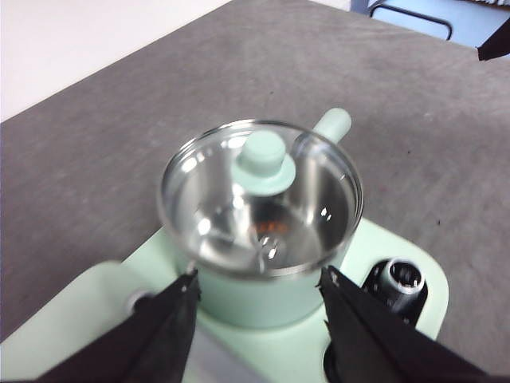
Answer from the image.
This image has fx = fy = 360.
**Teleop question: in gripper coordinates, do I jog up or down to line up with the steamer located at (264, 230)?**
Move the gripper down.

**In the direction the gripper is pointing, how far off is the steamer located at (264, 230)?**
Looks like 16.8 centimetres.

